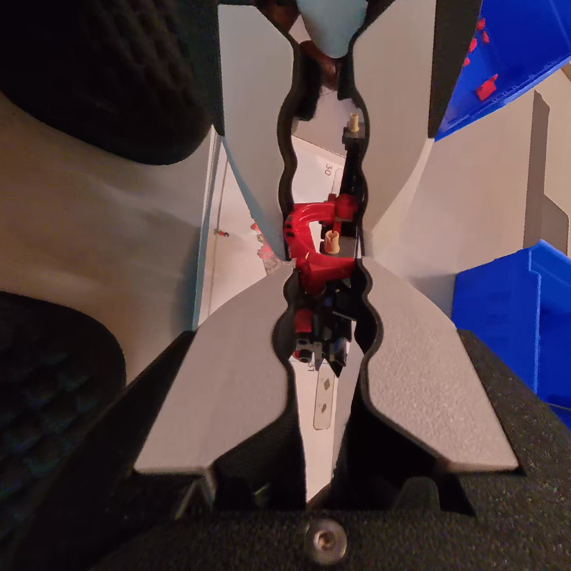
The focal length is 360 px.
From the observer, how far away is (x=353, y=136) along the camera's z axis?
0.478ft

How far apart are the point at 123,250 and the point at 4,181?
0.219 feet

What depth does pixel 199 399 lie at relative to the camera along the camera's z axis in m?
0.08

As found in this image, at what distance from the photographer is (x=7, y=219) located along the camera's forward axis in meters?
0.22

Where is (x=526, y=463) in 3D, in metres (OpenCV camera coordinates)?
(0.043, 0.032, 0.057)

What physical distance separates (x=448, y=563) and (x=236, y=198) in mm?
266

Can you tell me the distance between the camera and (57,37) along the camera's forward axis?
22.7cm

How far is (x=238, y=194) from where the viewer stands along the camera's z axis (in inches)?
11.18

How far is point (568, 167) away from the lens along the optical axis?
0.56m

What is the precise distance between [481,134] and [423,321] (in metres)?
0.47

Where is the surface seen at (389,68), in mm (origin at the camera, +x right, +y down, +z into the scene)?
(35, -71, 116)

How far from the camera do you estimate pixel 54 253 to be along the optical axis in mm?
229

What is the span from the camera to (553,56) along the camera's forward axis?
1.424ft

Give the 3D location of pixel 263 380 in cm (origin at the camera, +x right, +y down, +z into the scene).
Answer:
(-0.4, 2.1, 8.0)

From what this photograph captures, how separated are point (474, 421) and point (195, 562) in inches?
2.06

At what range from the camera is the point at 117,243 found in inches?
9.64
